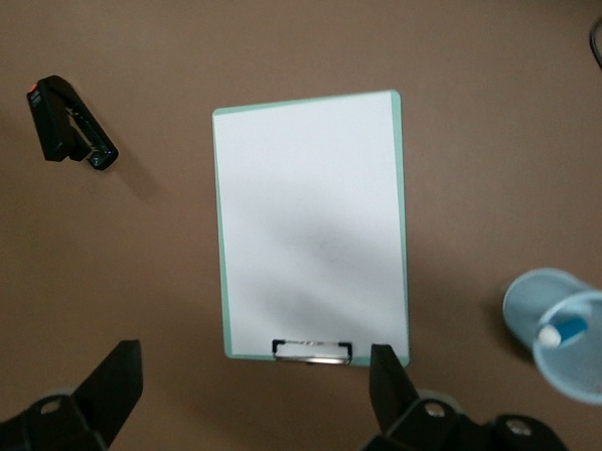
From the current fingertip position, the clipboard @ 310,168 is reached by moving 0.043 m to the right, 0.075 m up and 0.301 m forward.
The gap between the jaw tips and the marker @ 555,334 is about 0.261 m.
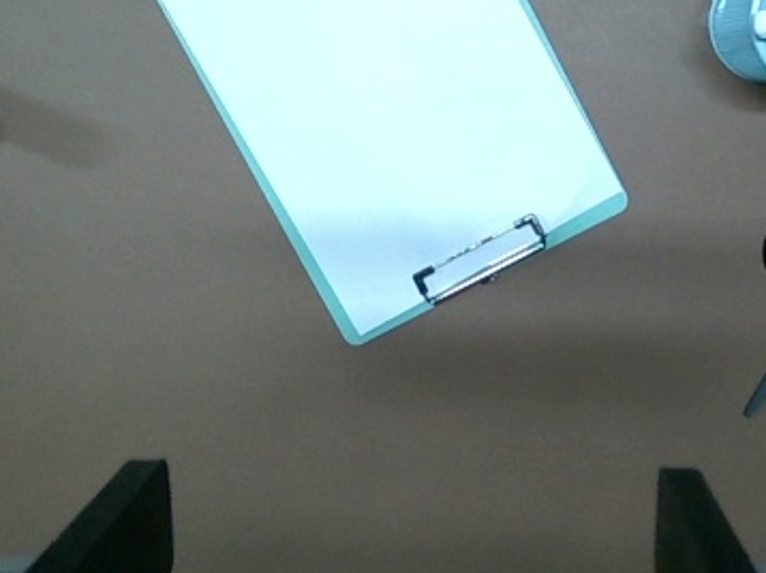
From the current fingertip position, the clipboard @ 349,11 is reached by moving 0.071 m to the left, 0.130 m up and 0.416 m forward.
